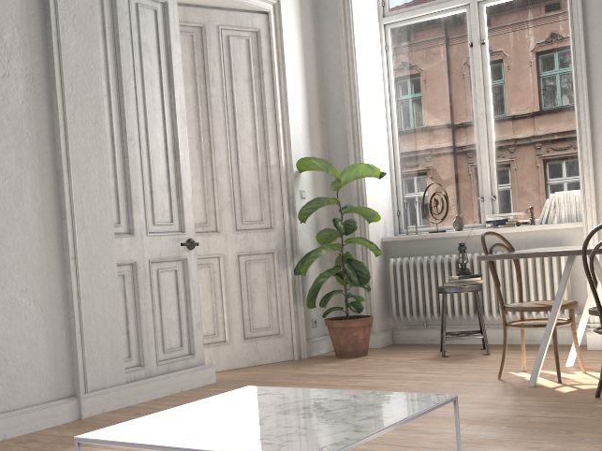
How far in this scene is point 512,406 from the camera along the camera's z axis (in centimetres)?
428

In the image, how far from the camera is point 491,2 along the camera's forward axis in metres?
6.99

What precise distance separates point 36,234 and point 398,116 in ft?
12.6

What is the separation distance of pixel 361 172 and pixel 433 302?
4.11 feet

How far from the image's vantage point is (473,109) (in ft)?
23.3

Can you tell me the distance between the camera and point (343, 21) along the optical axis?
23.6 feet

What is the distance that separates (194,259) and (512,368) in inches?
90.0

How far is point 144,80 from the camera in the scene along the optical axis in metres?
5.55

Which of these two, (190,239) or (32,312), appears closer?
(32,312)

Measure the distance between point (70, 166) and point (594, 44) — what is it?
377 cm

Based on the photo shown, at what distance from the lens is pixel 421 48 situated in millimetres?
7363

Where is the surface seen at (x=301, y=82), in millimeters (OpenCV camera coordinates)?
(-1, -1204, 7074)

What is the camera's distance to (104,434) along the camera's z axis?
2.42 m

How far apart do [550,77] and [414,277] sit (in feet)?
6.40

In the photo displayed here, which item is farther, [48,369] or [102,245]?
[102,245]

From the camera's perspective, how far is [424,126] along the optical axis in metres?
7.36

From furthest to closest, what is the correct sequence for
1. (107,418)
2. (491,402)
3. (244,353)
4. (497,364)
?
(244,353)
(497,364)
(107,418)
(491,402)

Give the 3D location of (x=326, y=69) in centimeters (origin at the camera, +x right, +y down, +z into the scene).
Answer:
(22, -136, 731)

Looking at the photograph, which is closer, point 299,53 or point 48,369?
point 48,369

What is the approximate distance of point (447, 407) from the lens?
4.37m

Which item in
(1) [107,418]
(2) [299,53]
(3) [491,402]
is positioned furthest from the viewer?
(2) [299,53]

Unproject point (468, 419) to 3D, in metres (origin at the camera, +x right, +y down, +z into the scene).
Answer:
(0.82, 0.95, 4.05)

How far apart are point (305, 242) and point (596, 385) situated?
113 inches
